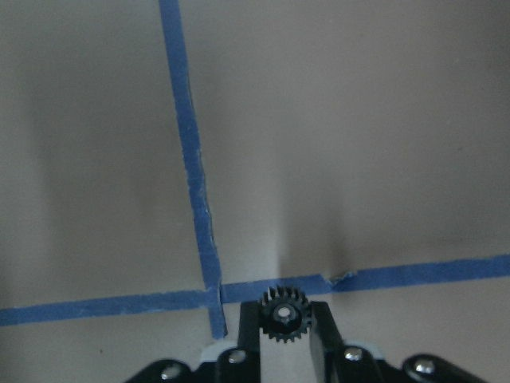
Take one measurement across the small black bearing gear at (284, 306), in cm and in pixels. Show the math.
Real span ~ 2.2 cm
Edges: (284, 287), (284, 341)
Span in pixels = 341 - 287 = 54 px
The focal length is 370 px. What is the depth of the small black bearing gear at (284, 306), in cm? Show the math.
Depth = focal length * real span / span in pixels = 370 * 2.2 / 54 = 15.1 cm
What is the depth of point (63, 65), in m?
0.196
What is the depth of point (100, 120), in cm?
19.5
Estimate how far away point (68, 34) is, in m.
0.195
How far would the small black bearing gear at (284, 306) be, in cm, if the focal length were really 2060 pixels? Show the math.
Depth = focal length * real span / span in pixels = 2060 * 2.2 / 54 = 83.9 cm
